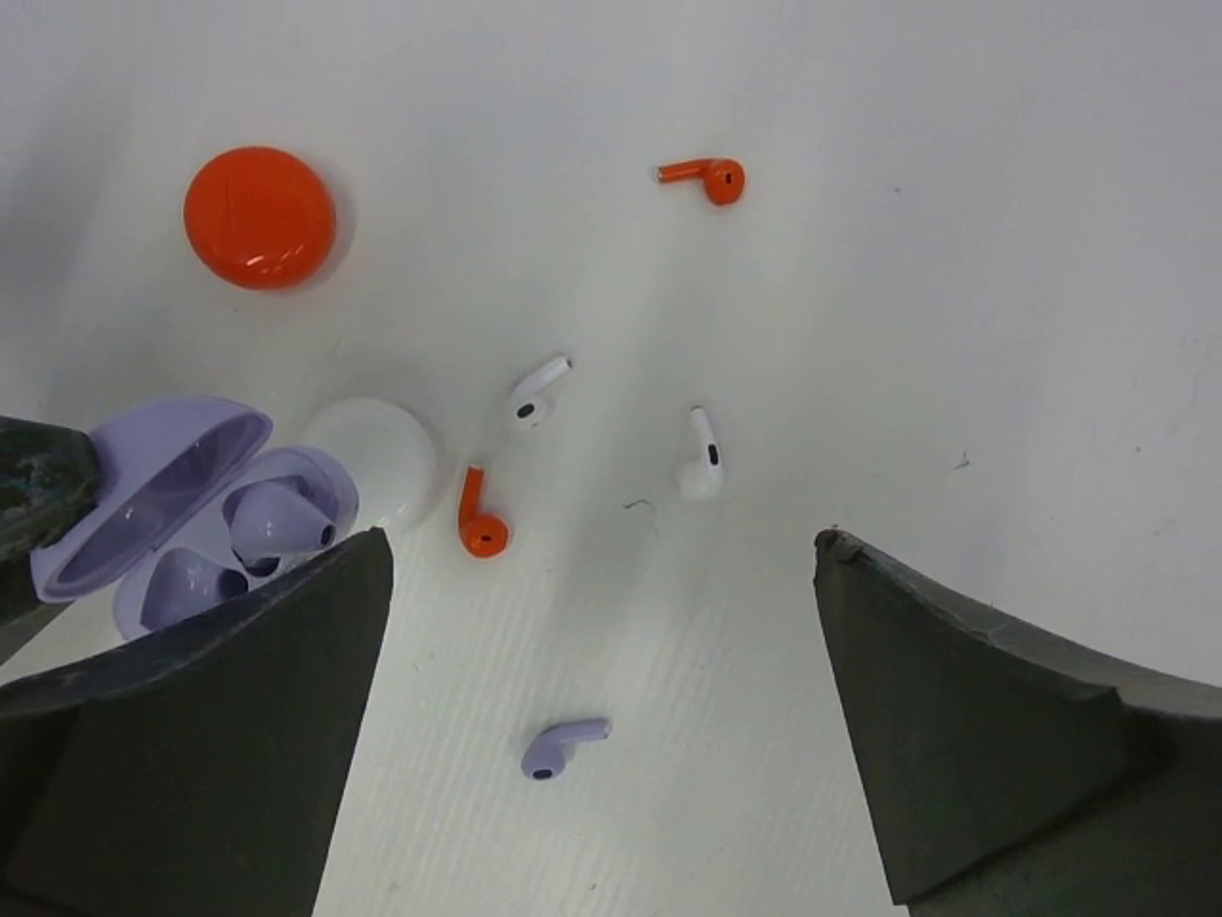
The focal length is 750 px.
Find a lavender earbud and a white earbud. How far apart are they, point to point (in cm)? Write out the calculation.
Lavender earbud: at (545, 759), depth ≈ 25.5 cm
White earbud: at (701, 478), depth ≈ 26.3 cm
Offset across the image ≈ 11.1 cm
Depth offset = 26.3 − 25.5 = 0.8 cm
Straight-line distance = √(offset across the image² + depth offset²) = √(11.1² + 0.8²) = 11.1 cm
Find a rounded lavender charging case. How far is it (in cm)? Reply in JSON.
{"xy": [188, 491], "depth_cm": 13.2}
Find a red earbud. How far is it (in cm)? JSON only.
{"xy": [722, 176], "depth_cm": 26.9}
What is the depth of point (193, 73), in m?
0.27
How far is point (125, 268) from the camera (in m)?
0.26
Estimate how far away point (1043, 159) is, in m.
0.29
